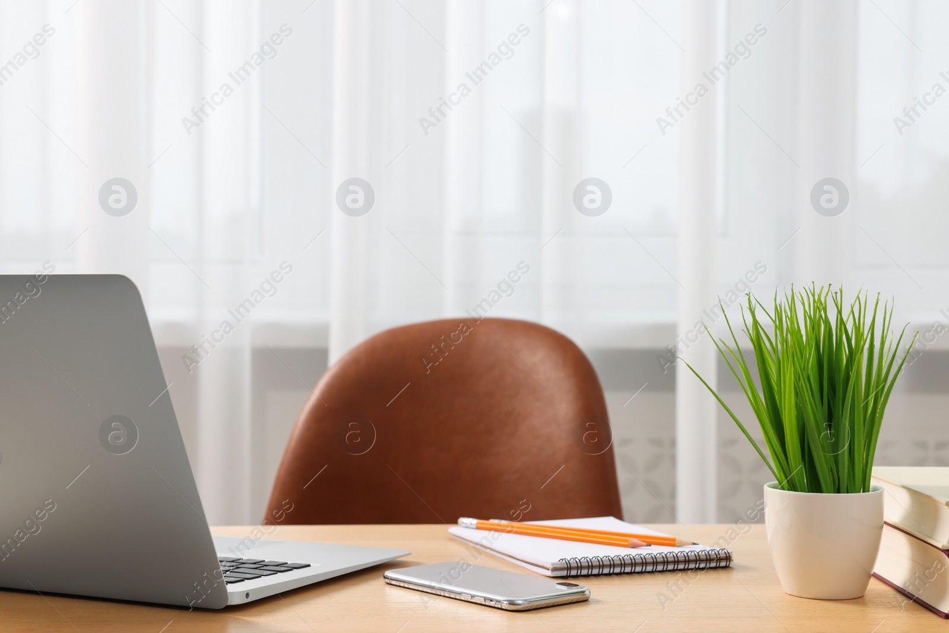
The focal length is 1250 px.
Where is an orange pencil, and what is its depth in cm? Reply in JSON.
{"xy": [574, 533], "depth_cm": 101.4}
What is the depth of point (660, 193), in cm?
185.2
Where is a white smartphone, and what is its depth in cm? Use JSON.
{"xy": [487, 585], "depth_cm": 86.9}
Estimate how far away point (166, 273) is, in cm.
182.6
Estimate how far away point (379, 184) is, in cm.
182.2
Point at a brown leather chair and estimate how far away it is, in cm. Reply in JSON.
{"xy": [451, 432], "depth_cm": 142.1}
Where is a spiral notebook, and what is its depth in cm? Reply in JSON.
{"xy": [591, 552], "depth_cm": 95.9}
